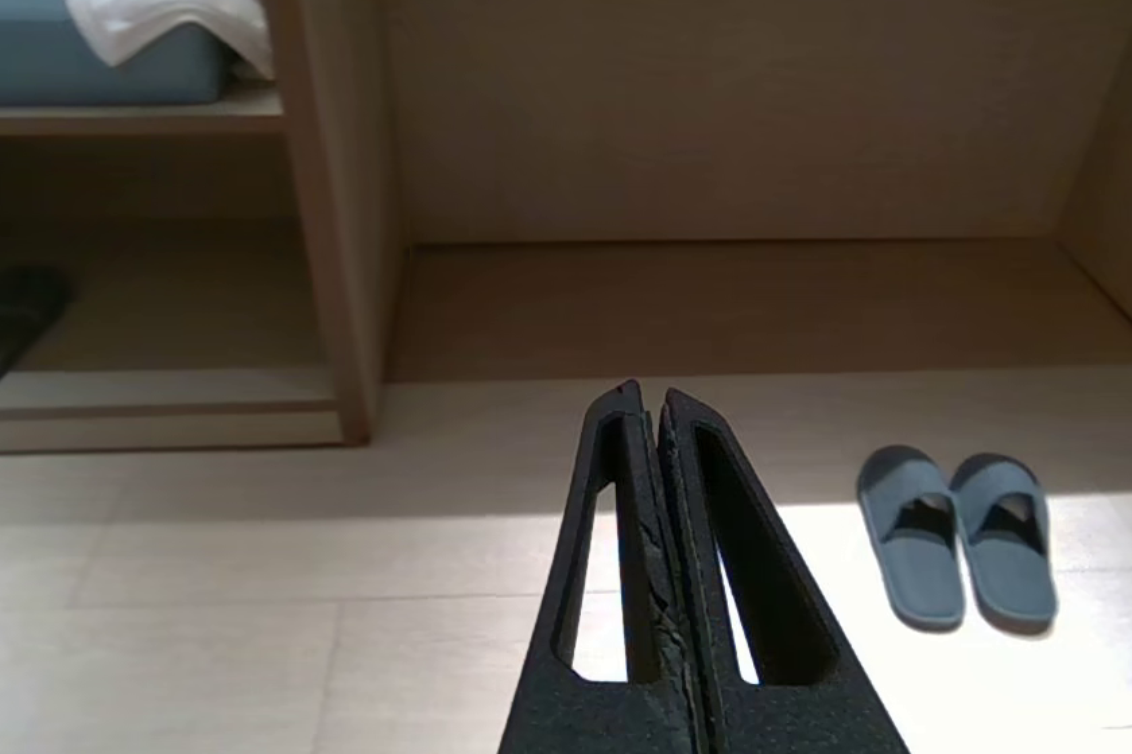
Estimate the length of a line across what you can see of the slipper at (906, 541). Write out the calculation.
Actual size ≈ 9.7 cm
Edge pixels: (875, 551), (955, 526)
Size in pixels = sqrt((955 - 875)^2 + (551 - 526)^2) = 84 px
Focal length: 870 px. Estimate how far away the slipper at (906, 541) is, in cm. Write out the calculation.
Depth = focal length * actual size / size in pixels = 870 * 9.7 / 84 = 100.5 cm
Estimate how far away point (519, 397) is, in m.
1.206
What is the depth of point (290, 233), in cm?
137.6
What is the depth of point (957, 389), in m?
1.240
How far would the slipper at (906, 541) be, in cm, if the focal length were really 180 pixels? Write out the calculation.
Depth = focal length * actual size / size in pixels = 180 * 9.7 / 84 = 20.8 cm
